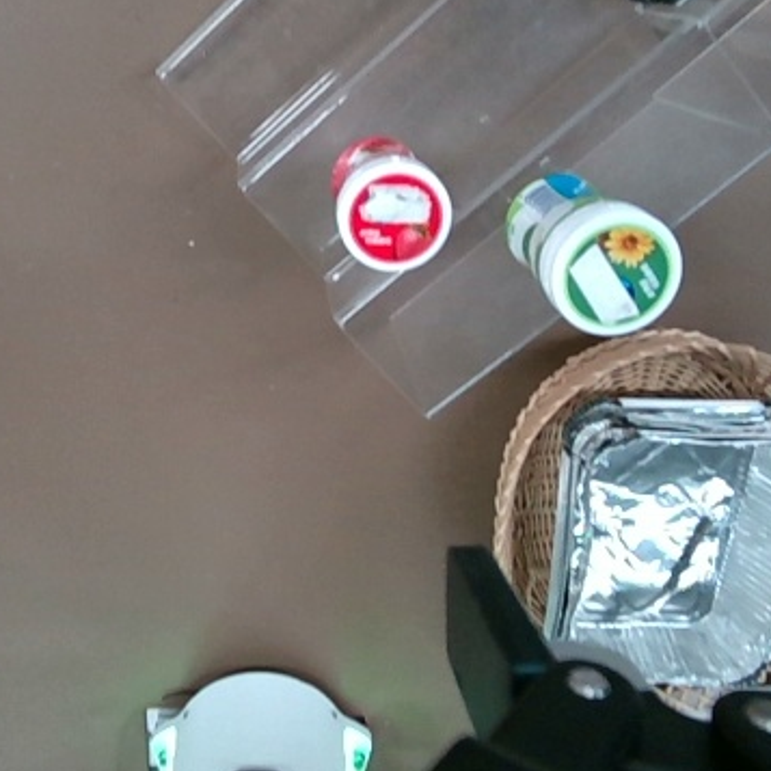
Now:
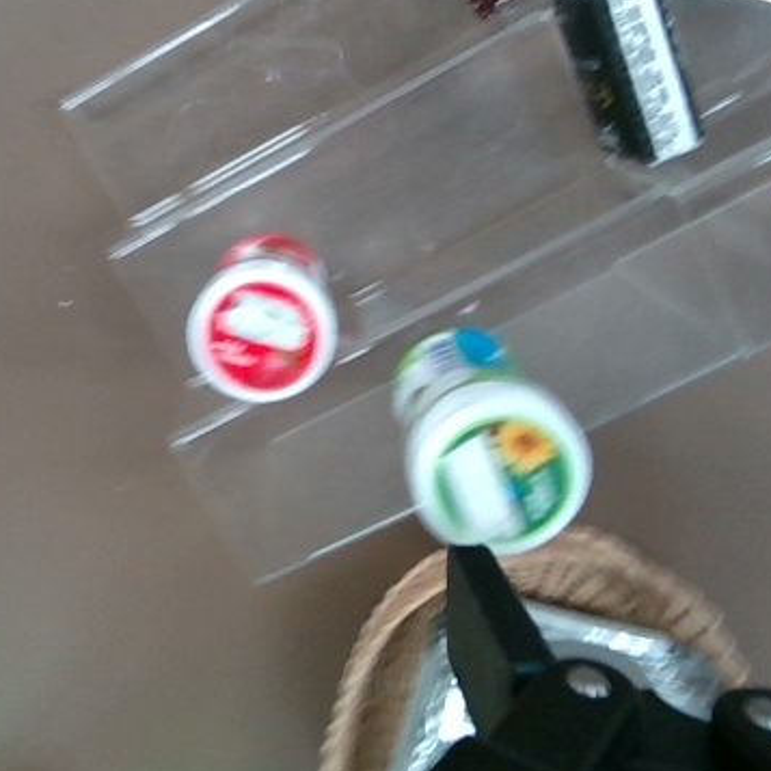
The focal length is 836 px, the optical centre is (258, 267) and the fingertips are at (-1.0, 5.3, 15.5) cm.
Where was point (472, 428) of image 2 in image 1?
[587, 241]
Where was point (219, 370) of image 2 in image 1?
[368, 252]
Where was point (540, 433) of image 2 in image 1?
[640, 232]
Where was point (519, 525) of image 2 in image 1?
[638, 306]
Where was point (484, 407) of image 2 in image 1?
[592, 223]
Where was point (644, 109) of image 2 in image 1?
out of view
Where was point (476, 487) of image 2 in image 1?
[599, 285]
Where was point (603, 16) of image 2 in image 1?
out of view
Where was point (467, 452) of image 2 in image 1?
[587, 260]
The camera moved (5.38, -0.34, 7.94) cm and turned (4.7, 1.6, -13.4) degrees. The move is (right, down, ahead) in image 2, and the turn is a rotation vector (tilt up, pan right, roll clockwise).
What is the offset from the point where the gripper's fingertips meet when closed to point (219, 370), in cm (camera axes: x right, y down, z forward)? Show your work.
Same point in image 1: (368, 252)
Lens distortion: small
Without the rotation = (368, 252) rotated by (-4.7, -1.6, 13.4) degrees = (337, 343)
Shift in x = 337 - 219 = 118 px
Pixels from centre = 337 - 258 = 79 px
Depth = (focal length · move right - pixels from centre · move ahead) / shift = (836 · 5.38 - 79 · 7.94) / 118 = (4497.68 - 627.26) / 118 = 3870.42 / 118 = 32.8 cm
Right of the camera = (x - centre x) · depth / focal length = (219 - 258) · 32.8 / 836 = -1.5 cm
Down from the camera = (y - centre y) · depth / focal length = (370 - 267) · 32.8 / 836 = 4.0 cm
Offset = (right, down, depth) - fingertips = (-1.5, 4.0, 32.8) - (-1.0, 5.3, 15.5) = (-0.5, -1.3, 17.3) cm
Between the fingers? no
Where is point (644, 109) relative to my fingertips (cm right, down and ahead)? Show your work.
Same point in image 1: out of view, so can't triangulate
Depth ≈ 32.6 cm
Right of the camera ≈ 15.2 cm
Down from the camera ≈ -6.2 cm
Offset = (right, down, depth) - fingertips = (15.2, -6.2, 32.6) - (-1.0, 5.3, 15.5) = (16.2, -11.5, 17.1) cm
Between the fingers? no
